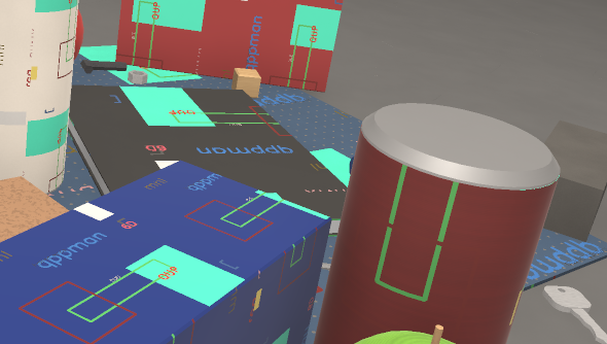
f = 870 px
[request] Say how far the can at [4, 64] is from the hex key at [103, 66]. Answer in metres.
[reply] Roughly 0.26m
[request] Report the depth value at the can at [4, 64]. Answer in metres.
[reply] Roughly 0.41m
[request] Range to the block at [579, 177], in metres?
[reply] Roughly 0.54m
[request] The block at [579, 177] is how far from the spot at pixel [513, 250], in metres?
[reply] Roughly 0.25m
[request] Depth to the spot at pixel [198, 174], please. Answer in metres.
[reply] Roughly 0.34m
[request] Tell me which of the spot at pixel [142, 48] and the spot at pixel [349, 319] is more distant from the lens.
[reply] The spot at pixel [142, 48]
